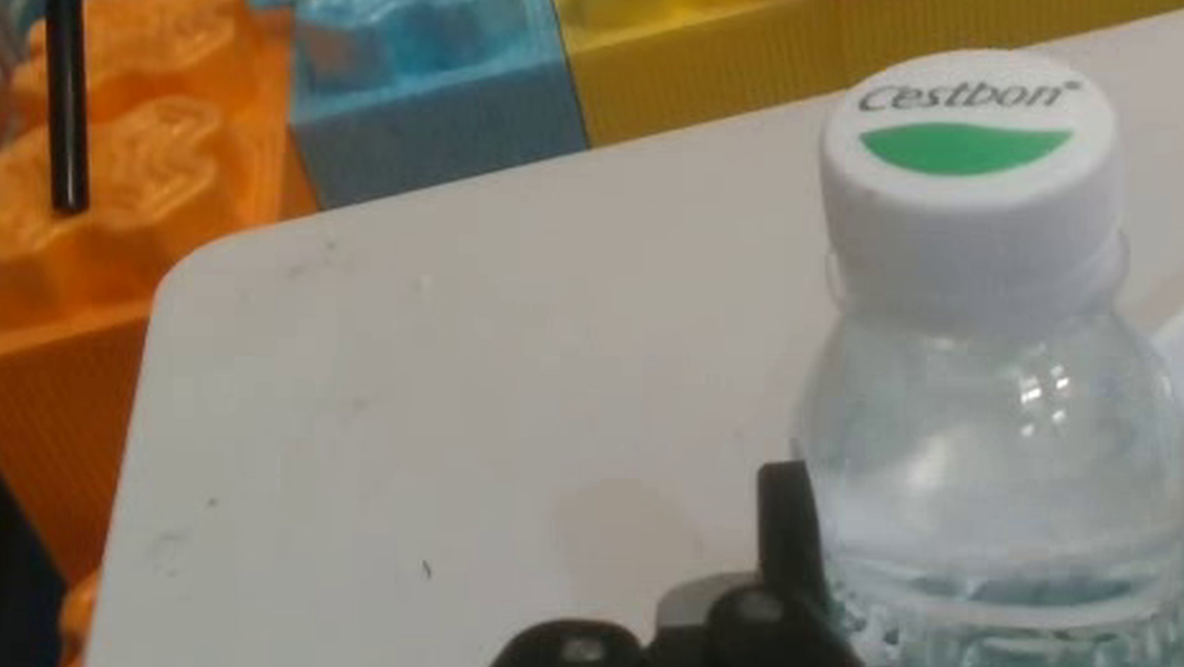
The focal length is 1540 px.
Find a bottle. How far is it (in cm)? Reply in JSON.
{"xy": [991, 428], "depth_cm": 16.9}
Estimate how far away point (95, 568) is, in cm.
73.5
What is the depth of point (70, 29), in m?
0.659
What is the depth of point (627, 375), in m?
0.446
